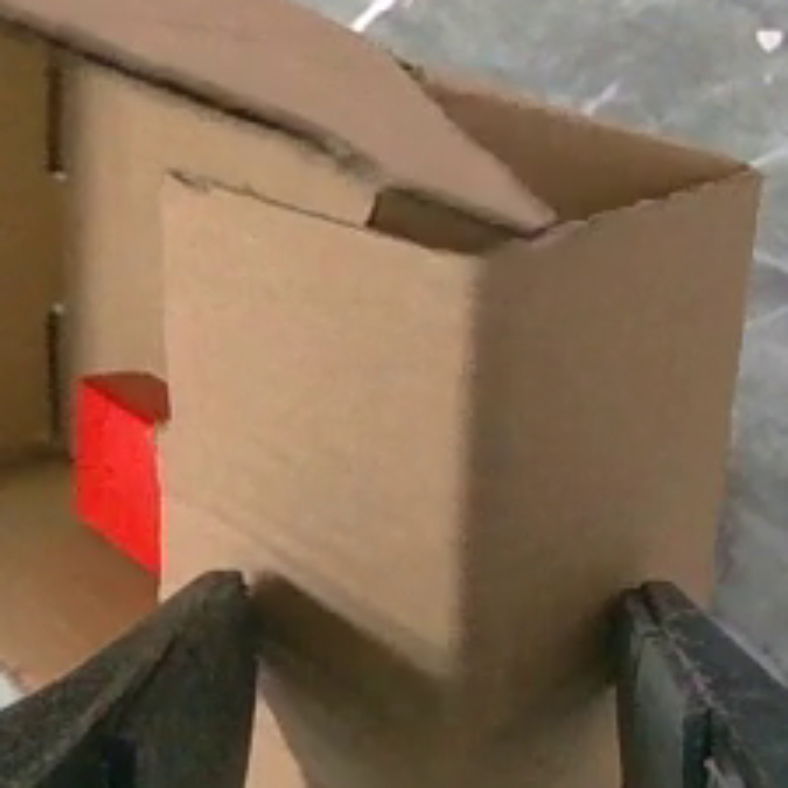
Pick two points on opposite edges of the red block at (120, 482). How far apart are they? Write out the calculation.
Actual size ≈ 3.3 cm
Edge pixels: (120, 379), (120, 551)
Size in pixels = 551 - 379 = 172 px
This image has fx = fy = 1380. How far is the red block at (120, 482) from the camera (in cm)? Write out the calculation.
Depth = focal length · actual size / size in pixels = 1380 · 3.3 / 172 = 26.5 cm
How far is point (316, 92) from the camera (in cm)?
11.4
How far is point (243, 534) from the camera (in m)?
0.149
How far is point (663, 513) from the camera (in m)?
0.153
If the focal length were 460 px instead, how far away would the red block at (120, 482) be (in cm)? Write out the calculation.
Depth = focal length · actual size / size in pixels = 460 · 3.3 / 172 = 8.8 cm
